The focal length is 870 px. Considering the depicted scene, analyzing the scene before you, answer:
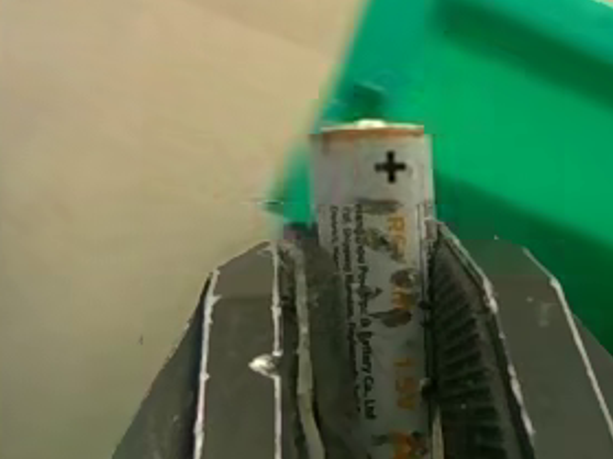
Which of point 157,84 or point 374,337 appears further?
point 157,84

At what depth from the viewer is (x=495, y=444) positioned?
2.61 inches

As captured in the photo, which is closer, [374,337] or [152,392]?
[152,392]

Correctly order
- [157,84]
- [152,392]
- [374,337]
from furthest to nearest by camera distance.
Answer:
[157,84], [374,337], [152,392]

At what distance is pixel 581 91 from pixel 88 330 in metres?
0.108

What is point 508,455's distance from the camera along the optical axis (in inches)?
2.51

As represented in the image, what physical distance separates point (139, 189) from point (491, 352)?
13.1 cm

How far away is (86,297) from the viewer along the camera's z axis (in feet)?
0.599

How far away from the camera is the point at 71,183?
0.187 metres

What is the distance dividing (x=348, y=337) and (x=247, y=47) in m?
0.125

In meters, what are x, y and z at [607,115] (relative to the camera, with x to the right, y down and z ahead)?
(0.052, -0.020, 0.151)

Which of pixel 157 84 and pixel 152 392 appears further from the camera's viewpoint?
pixel 157 84

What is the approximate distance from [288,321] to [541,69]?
0.286ft

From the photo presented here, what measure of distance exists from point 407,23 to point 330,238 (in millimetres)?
55

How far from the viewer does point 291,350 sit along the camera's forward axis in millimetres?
72

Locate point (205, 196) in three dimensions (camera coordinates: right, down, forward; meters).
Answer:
(-0.022, -0.007, 0.192)

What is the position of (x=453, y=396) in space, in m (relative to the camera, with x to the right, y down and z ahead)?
(0.014, 0.016, 0.083)

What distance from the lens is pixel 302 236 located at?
93 millimetres

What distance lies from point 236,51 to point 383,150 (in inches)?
4.64

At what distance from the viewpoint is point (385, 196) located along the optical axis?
0.091 metres

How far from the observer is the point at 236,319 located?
2.95 inches

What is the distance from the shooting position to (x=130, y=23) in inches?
7.77

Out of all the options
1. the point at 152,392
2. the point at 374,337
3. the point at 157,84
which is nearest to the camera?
the point at 152,392
